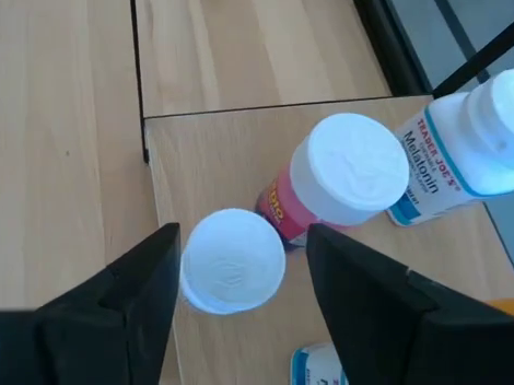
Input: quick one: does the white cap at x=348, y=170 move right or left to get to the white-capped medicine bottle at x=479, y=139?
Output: right
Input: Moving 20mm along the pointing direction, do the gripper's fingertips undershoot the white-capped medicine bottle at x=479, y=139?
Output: yes
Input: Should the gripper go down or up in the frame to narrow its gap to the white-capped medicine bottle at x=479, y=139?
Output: up
